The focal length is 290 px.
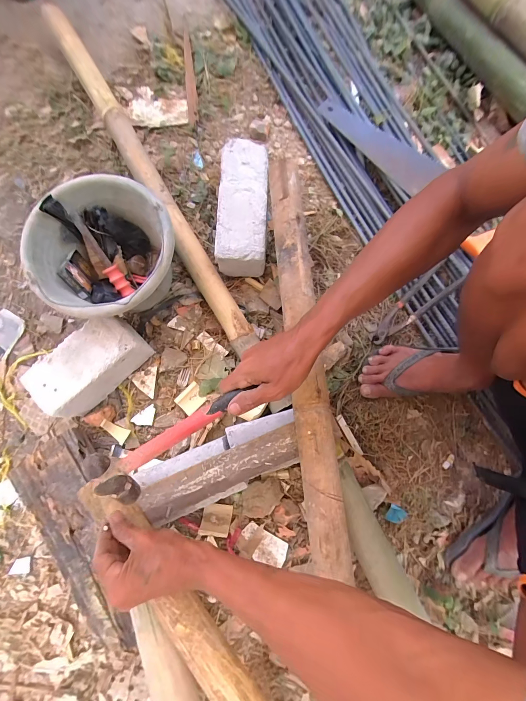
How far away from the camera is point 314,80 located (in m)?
0.72

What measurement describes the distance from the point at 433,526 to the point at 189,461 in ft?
1.58

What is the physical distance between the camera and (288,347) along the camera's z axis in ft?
1.14

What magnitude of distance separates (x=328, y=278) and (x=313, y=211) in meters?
0.16

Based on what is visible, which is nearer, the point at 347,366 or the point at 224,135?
the point at 347,366

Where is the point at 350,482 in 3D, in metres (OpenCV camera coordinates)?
(0.147, 0.223, 0.481)

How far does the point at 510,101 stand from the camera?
0.68 m

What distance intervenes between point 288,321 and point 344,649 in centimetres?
40.1

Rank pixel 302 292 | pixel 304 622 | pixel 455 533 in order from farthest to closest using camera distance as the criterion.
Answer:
pixel 455 533
pixel 302 292
pixel 304 622

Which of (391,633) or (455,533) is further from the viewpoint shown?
(455,533)

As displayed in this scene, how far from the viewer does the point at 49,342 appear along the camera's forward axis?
624mm

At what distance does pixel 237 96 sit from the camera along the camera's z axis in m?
0.74

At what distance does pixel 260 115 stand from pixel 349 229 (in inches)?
15.28

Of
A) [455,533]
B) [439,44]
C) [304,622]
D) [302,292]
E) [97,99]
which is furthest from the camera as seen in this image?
[439,44]

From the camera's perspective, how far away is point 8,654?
51.8 centimetres

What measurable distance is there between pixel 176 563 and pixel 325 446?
25.1cm

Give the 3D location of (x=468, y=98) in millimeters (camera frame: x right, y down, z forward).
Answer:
(514, -632, 716)

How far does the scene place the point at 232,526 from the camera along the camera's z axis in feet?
1.83

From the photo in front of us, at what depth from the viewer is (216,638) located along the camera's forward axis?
39.9 cm

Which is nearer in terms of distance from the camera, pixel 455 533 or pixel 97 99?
pixel 455 533

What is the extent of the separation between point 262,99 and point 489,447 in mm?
977

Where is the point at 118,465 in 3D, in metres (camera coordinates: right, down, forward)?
(-0.170, 0.135, 0.336)

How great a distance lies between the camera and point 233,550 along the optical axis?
1.792ft
